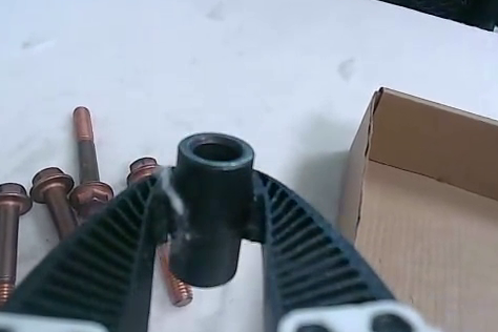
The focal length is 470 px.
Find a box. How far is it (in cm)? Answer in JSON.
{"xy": [458, 221], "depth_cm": 25.9}
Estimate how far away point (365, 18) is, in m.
0.417
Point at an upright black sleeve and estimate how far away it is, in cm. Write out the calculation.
Position in the image: (208, 214)
Edges: (210, 132), (210, 287)
Apparent size = 287 - 132 = 155 px
Actual size ≈ 4.1 cm
Distance = focal length * actual size / apparent size = 470 * 4.1 / 155 = 12.4 cm
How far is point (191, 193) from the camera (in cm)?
11.5
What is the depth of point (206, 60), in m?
0.341
